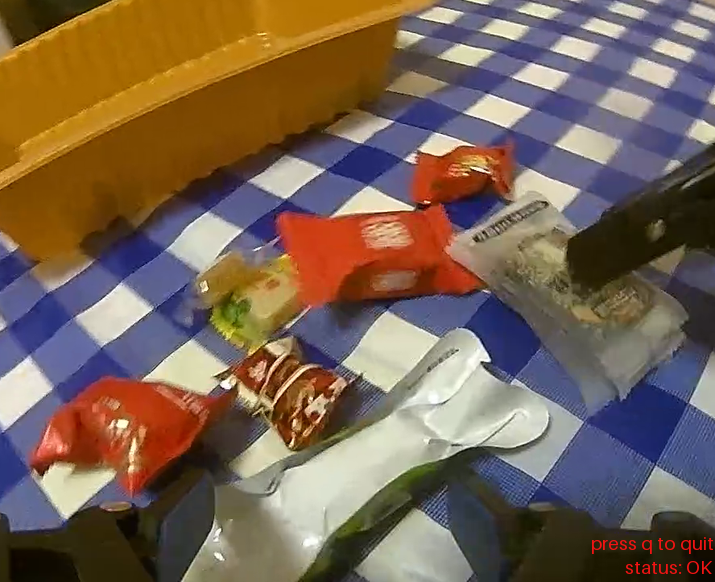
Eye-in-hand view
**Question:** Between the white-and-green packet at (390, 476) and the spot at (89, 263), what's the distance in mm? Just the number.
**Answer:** 192

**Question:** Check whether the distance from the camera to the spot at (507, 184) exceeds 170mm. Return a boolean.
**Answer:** True

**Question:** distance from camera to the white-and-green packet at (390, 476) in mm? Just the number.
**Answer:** 161

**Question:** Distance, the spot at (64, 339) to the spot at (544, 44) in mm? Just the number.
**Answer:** 350

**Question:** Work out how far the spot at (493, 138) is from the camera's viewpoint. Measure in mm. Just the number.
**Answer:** 301

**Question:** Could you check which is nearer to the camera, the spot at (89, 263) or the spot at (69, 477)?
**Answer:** spot at (69, 477)

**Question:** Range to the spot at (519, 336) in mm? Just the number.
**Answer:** 210

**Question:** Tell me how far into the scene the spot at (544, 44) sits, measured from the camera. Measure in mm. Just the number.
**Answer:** 380

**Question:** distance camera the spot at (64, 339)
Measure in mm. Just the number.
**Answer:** 240

